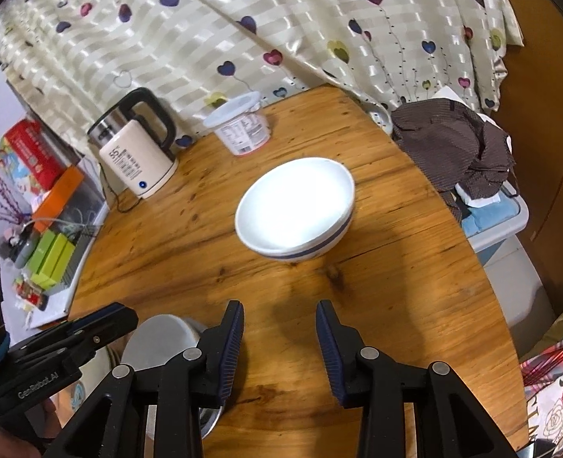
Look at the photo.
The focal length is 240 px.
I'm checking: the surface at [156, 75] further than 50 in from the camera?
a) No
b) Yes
a) No
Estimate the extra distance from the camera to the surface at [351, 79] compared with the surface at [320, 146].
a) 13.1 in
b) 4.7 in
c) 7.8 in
c) 7.8 in
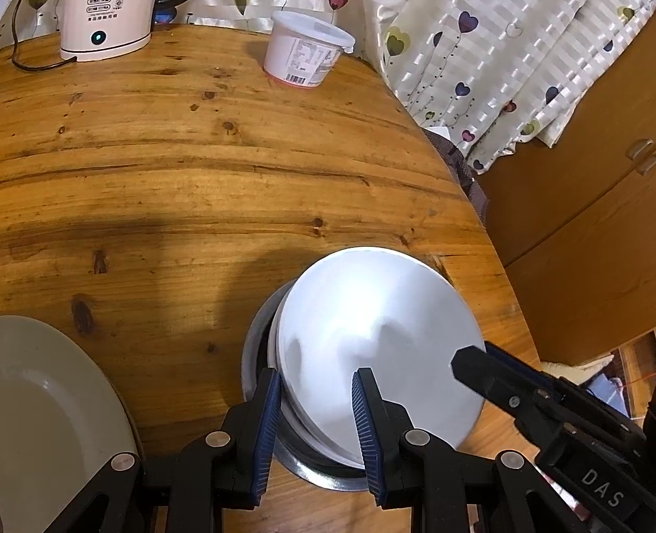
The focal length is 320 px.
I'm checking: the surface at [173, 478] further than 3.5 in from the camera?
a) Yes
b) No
b) No
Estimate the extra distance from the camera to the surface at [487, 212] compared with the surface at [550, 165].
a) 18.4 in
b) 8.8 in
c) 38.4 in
b) 8.8 in
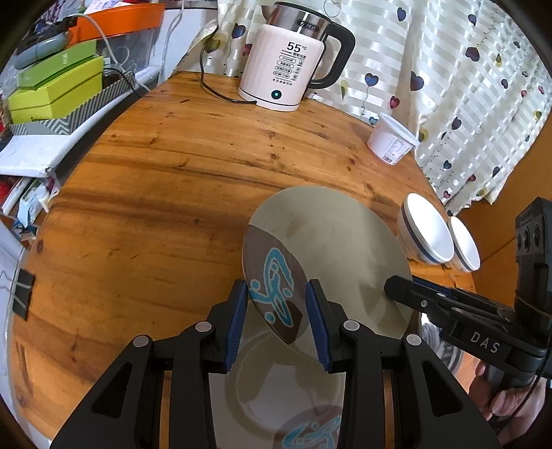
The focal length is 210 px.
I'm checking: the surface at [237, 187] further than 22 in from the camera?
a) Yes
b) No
b) No
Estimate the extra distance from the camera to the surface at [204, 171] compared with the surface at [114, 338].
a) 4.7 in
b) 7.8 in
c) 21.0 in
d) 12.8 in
a) 4.7 in
